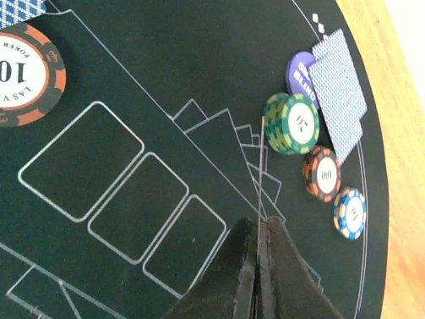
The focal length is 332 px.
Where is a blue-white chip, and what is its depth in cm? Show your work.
Position in the image: (351, 212)
Endpoints: (349, 188), (349, 239)
Size in pixels = 239 − 188 = 51 px
Real size ≈ 4.3 cm
Depth = focal length × real size / size in pixels = 332 × 4.3 / 51 = 28.0 cm
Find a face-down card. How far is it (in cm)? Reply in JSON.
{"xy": [339, 90], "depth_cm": 29.5}
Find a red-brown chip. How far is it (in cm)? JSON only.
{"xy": [323, 173], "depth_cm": 25.6}
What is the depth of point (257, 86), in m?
0.226
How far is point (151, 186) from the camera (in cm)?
16.7
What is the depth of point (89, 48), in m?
0.151
